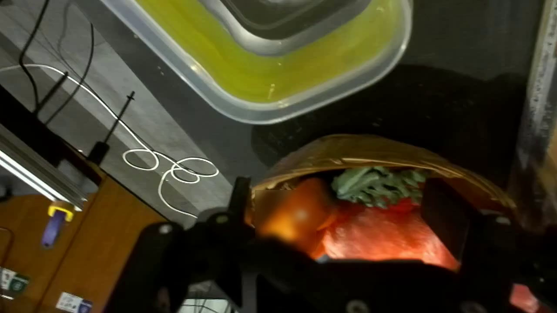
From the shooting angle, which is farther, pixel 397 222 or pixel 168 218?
pixel 168 218

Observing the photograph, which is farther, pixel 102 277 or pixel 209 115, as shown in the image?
pixel 102 277

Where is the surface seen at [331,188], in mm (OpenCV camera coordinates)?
(43, 26, 259)

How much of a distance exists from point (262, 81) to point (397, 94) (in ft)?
0.36

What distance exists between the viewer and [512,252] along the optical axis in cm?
9.2

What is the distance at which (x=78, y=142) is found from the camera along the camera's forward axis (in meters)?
1.80

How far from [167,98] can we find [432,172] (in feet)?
0.73

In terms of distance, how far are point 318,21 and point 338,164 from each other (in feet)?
0.31

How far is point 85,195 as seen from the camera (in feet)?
1.51

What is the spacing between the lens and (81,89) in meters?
1.49

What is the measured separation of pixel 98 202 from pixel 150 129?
0.72 meters

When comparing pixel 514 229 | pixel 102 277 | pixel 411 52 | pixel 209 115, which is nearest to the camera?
pixel 514 229

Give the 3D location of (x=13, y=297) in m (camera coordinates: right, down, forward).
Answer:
(-1.270, 0.674, 1.528)

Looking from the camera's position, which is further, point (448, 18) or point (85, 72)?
point (85, 72)

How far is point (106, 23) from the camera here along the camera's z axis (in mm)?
225

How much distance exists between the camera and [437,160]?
22.1cm

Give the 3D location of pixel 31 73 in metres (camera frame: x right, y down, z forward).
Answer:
(-1.120, -0.375, 1.446)

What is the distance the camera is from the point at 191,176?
197.2 centimetres

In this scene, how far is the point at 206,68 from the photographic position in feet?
0.60

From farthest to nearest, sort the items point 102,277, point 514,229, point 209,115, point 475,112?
point 102,277, point 209,115, point 475,112, point 514,229

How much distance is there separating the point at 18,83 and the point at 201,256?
1.88 metres

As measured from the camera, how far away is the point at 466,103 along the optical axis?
244 millimetres

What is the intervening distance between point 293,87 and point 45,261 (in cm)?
201.1
